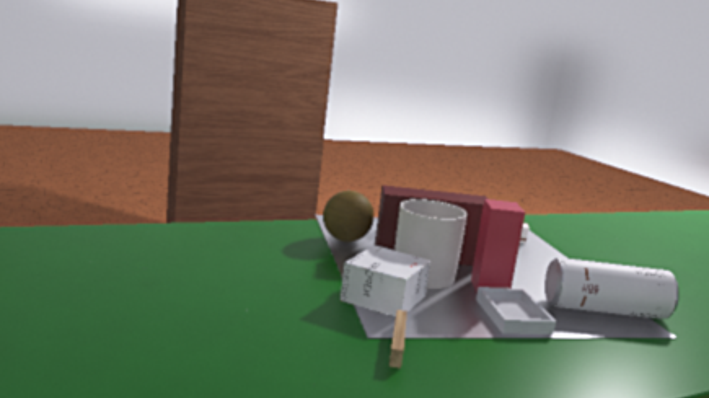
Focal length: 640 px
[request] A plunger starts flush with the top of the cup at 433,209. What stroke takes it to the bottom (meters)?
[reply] 0.08
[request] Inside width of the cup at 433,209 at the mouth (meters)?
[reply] 0.07
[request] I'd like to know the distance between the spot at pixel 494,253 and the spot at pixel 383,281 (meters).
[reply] 0.14
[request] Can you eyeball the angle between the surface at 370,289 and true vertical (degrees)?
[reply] 0
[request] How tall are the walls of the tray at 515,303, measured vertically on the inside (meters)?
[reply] 0.01
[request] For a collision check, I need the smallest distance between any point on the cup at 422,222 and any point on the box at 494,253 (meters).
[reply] 0.02
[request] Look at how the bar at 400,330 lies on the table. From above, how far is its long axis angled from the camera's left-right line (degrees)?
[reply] 83
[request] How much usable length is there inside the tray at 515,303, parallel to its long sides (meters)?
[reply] 0.07
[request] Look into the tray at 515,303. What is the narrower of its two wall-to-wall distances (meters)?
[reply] 0.05
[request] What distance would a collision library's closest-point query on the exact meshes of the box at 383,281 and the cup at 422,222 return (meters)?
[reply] 0.02
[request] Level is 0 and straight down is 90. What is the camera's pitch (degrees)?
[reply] 15
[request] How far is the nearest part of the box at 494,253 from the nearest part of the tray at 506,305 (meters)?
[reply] 0.01
